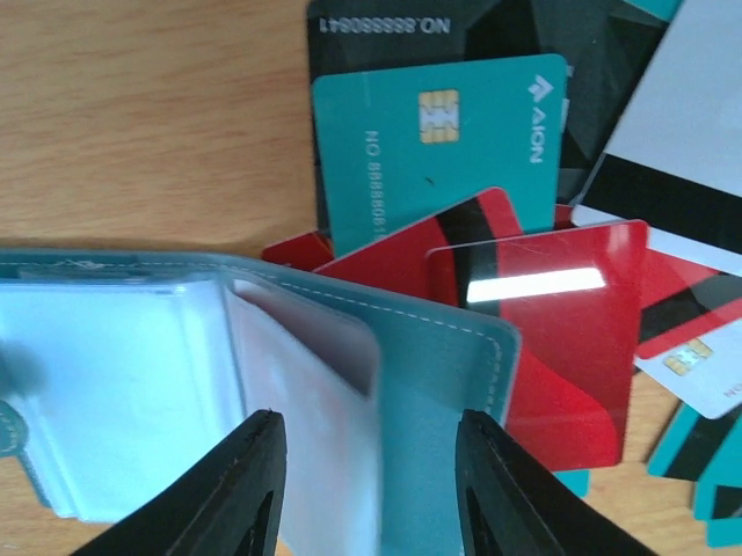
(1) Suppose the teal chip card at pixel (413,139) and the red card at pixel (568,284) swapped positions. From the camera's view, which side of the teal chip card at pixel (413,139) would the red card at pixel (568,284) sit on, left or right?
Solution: left
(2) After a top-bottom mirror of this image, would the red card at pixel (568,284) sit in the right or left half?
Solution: right
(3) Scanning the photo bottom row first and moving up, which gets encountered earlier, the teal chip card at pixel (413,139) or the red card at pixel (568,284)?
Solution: the red card
